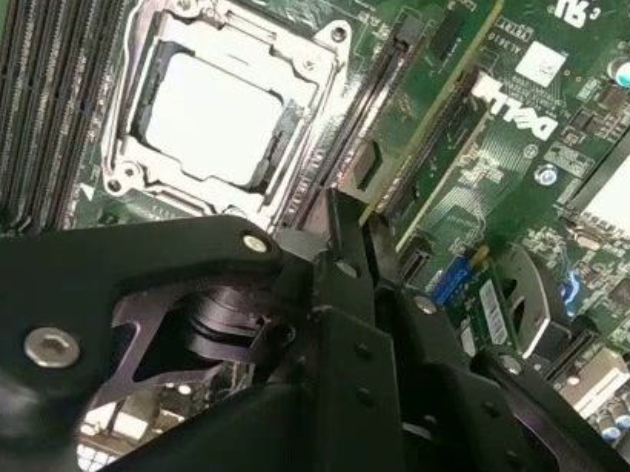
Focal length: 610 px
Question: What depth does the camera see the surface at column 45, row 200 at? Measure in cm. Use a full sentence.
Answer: The distance between the lens and the surface at column 45, row 200 is 25.7 cm.

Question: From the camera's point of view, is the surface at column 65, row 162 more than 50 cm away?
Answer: no

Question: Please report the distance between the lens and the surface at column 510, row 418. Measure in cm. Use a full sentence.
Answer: The surface at column 510, row 418 appears at a camera distance of 9.4 cm.

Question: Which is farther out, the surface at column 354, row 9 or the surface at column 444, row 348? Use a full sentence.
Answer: Of the surface at column 354, row 9 and the surface at column 444, row 348, the more remote from the camera is the surface at column 354, row 9.

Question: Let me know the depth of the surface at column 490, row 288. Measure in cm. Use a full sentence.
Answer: The surface at column 490, row 288 sits 22.0 cm from the camera.

